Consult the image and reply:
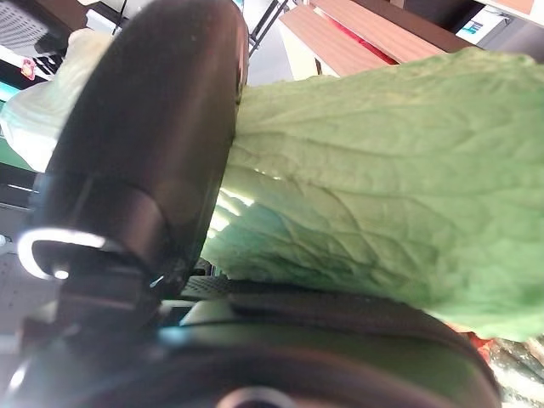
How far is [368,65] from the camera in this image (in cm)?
38.0

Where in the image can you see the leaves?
(382,186)
